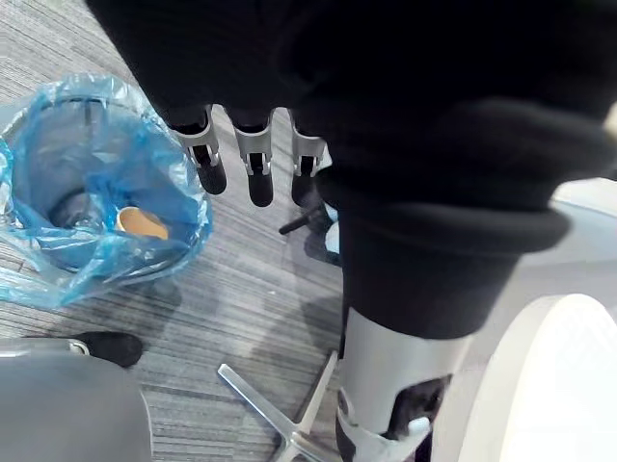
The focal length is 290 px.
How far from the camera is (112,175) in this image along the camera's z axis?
0.483m

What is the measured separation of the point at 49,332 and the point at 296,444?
0.519 metres

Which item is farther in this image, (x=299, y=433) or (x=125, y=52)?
(x=299, y=433)

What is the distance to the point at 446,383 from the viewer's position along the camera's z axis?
6.1cm

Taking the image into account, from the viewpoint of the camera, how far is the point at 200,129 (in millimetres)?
126

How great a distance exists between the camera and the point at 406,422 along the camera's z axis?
63mm

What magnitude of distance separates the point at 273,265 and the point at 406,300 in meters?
0.723

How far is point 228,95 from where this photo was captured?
7.6 centimetres

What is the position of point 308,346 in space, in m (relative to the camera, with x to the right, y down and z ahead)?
(-0.018, 0.280, 0.762)

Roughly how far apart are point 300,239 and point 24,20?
2.329ft

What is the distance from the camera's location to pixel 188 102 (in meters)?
0.083

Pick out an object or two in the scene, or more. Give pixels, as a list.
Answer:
- blue plastic bag (188, 217)

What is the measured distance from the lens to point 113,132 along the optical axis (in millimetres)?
415

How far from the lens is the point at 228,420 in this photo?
0.611 m

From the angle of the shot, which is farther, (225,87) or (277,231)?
(277,231)

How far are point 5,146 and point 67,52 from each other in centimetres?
39.2

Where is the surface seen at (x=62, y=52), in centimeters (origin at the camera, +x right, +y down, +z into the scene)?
(-49.3, -36.4, 56.1)

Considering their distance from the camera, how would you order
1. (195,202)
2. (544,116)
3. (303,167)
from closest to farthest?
(544,116), (303,167), (195,202)
